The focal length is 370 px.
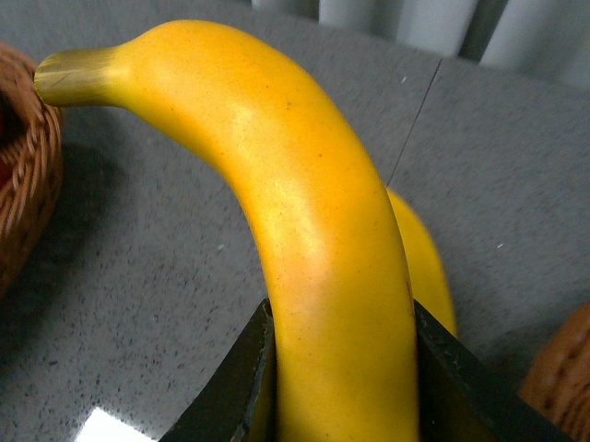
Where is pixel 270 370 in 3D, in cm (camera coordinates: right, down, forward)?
(-0.5, 3.1, 7.9)

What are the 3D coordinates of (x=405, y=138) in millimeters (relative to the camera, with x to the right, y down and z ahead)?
(94, -75, 314)

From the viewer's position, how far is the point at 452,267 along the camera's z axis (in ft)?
0.834

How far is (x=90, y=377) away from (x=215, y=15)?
38.1cm

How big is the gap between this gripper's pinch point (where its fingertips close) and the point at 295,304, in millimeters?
28

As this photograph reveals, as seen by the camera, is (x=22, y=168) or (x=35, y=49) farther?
(x=35, y=49)

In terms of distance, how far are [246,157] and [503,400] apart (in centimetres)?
6.6

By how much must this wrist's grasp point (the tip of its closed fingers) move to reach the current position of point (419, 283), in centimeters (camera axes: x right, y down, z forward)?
(6.3, 1.1, 10.9)

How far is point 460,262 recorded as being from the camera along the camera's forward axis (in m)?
0.255

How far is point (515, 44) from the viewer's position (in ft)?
1.109

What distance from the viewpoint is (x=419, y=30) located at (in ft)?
1.217

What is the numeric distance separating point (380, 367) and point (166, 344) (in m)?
0.204

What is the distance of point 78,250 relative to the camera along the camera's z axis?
0.275 meters

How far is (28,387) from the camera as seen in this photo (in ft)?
0.758

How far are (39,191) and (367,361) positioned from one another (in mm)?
245

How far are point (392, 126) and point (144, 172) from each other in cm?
21.6

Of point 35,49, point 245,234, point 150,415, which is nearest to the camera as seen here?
point 150,415

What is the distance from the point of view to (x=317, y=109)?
0.260 feet

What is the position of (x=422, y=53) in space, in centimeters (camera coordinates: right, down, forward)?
(12.6, -17.1, 36.2)

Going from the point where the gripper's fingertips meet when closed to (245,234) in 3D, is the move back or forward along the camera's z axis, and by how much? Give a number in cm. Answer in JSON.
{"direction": "forward", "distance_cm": 17.5}

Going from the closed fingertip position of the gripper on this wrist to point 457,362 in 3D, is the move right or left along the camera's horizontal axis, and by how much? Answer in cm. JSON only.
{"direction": "right", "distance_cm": 2.4}

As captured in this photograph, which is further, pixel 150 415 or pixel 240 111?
pixel 150 415

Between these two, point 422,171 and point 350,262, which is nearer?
point 350,262

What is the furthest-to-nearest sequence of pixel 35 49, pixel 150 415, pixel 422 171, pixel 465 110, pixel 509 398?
pixel 35 49 → pixel 465 110 → pixel 422 171 → pixel 150 415 → pixel 509 398

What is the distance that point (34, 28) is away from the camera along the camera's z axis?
41.4cm

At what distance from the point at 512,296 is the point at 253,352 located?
224mm

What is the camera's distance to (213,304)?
0.251 meters
